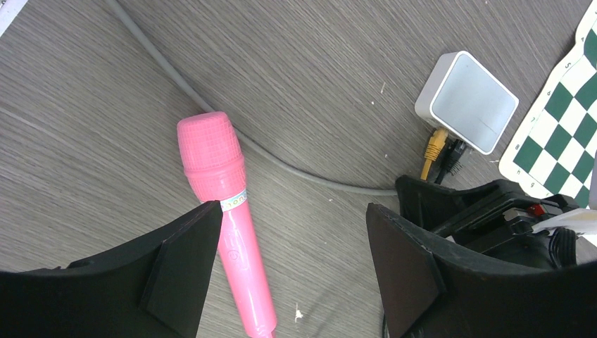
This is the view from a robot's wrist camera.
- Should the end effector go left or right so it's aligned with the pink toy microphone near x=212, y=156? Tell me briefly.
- Relative to the end effector, the pink toy microphone near x=212, y=156 falls on the left.
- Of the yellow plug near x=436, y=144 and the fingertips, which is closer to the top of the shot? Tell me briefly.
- The yellow plug near x=436, y=144 is nearer the top of the shot than the fingertips.
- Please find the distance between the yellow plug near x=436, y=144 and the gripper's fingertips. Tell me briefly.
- The Euclidean distance from the gripper fingertips to the yellow plug near x=436, y=144 is 218 millimeters.
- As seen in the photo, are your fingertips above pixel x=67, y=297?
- Yes.
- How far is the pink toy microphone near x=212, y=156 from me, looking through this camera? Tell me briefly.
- The z-distance from the camera to the pink toy microphone near x=212, y=156 is 210 millimeters.
